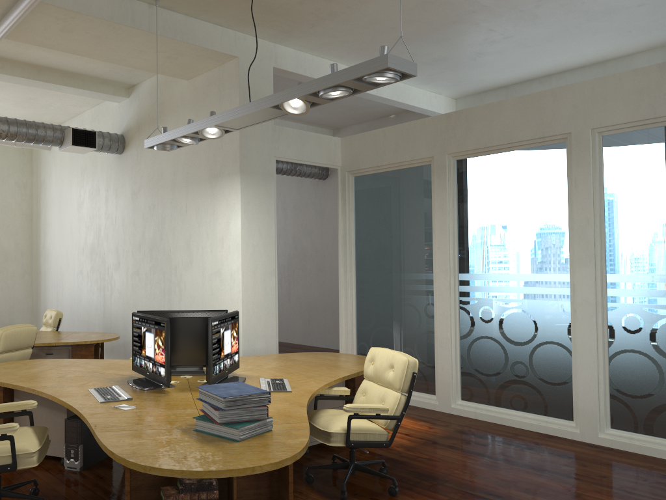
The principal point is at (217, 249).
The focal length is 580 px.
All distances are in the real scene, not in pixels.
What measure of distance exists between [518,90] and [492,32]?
2.34 m

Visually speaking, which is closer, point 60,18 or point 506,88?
point 60,18

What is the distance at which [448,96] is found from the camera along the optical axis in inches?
373

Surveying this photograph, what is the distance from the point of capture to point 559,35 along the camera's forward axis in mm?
6975

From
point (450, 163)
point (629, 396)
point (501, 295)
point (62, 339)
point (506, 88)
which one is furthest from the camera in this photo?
point (506, 88)

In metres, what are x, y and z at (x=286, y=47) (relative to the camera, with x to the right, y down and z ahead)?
(0.86, -2.55, 7.26)

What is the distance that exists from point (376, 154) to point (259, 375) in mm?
3712

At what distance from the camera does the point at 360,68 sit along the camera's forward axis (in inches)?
145

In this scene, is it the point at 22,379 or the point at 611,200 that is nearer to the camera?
the point at 22,379

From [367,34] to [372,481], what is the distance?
5032mm

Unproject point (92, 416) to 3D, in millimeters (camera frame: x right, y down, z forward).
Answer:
(-786, 1048, 3623)

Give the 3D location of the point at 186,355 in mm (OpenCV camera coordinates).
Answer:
(-271, 929, 5072)

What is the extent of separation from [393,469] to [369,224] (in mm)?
3549

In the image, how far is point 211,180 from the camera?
718 centimetres

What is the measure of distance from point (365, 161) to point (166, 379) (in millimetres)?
4493

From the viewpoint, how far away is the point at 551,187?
5771 millimetres

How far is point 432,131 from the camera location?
22.1 ft

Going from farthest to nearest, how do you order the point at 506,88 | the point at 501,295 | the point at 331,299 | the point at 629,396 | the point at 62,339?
the point at 331,299, the point at 506,88, the point at 62,339, the point at 501,295, the point at 629,396

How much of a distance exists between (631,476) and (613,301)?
61.8 inches

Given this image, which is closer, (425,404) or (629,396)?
(629,396)

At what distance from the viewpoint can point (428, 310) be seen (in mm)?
6833

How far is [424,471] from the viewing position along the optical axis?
4.70m

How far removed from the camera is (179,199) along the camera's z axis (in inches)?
305
